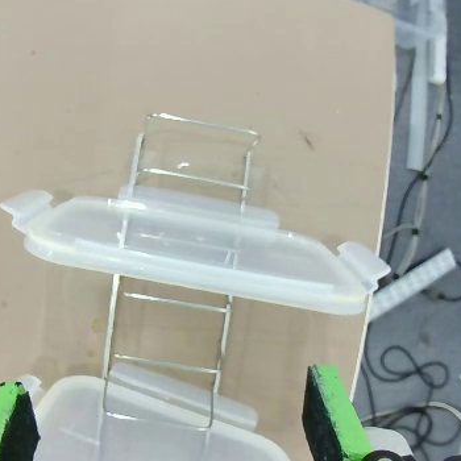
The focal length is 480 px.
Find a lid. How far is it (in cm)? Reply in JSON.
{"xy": [290, 271], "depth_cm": 23.5}
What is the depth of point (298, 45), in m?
0.358
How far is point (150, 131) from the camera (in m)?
0.362
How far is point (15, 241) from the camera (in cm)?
36.8
